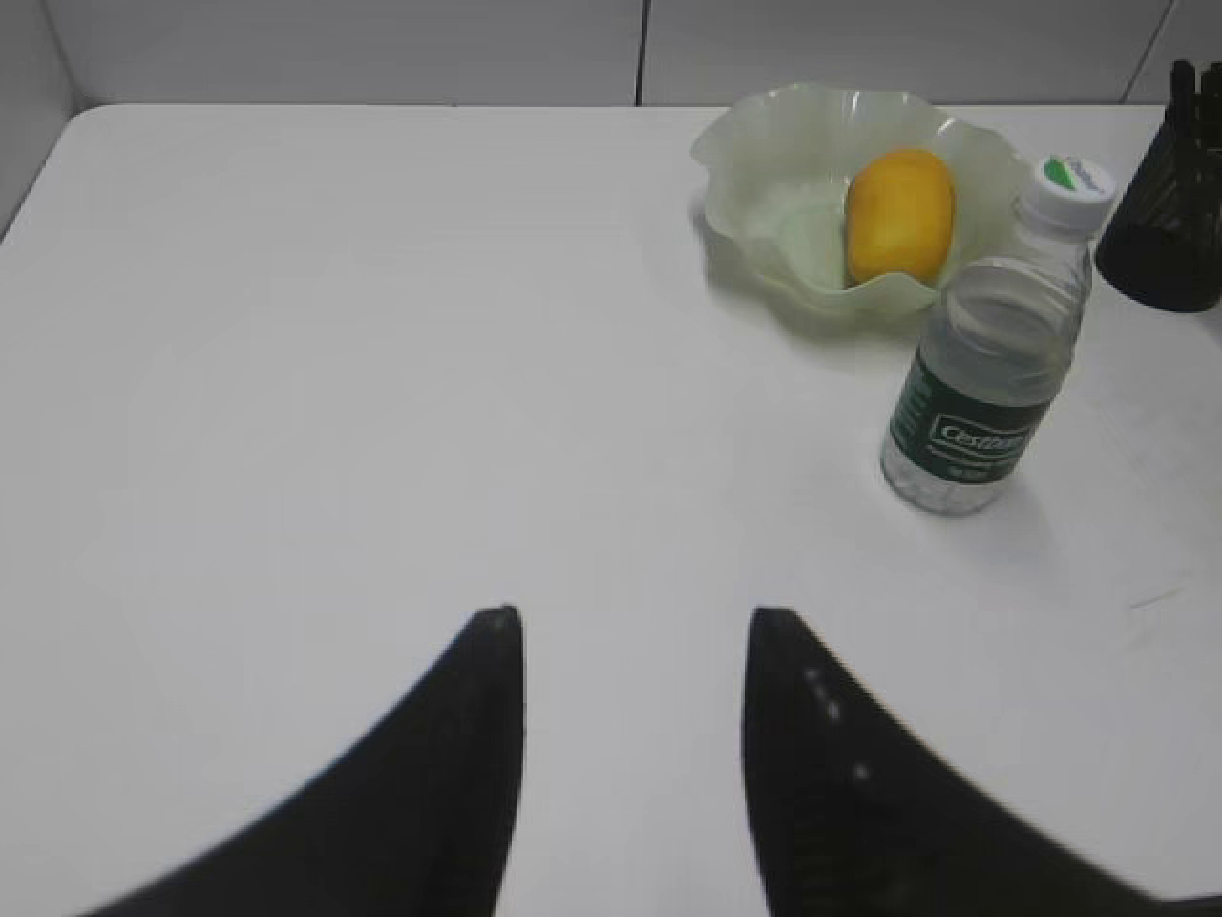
1. Tell me how long the bottle @ (x=995, y=354) is, end to end.
6.6 inches
2. what depth is the mango @ (x=902, y=199) at
21.3 inches
3. Distance between the mango @ (x=902, y=199) and the bottle @ (x=995, y=354) please
7.5 inches
